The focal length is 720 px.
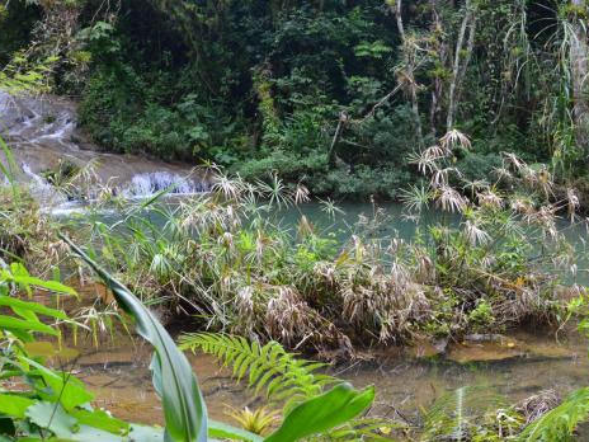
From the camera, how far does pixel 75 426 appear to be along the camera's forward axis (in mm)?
969

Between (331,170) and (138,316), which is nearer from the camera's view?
(138,316)

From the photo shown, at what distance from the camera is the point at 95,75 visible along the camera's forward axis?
14865 millimetres

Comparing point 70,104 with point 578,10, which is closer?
point 578,10

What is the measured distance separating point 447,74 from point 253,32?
15.9 ft

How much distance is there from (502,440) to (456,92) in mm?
10381

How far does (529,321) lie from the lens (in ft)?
15.6

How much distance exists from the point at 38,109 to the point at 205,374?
11911mm

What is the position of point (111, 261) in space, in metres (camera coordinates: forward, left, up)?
(4.51, 1.12, -0.25)

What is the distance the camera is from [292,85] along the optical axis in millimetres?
14075

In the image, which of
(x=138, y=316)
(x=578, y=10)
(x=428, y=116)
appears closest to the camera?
(x=138, y=316)

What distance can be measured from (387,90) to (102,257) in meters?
10.3

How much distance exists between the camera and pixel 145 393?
3.61 meters

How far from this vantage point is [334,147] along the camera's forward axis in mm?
12232

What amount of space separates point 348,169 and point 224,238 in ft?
25.9

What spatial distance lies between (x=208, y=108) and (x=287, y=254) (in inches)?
416

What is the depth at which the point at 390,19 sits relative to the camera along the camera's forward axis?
48.9 feet

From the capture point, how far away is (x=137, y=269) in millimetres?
4530

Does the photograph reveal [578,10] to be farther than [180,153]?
No

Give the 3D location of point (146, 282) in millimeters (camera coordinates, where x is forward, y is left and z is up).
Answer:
(4439, 893, -373)

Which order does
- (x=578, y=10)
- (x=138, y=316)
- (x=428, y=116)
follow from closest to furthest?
(x=138, y=316) < (x=578, y=10) < (x=428, y=116)

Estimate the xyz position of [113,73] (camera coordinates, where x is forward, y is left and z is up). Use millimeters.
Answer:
(14936, 3664, 3007)

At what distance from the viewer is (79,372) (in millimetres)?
3768
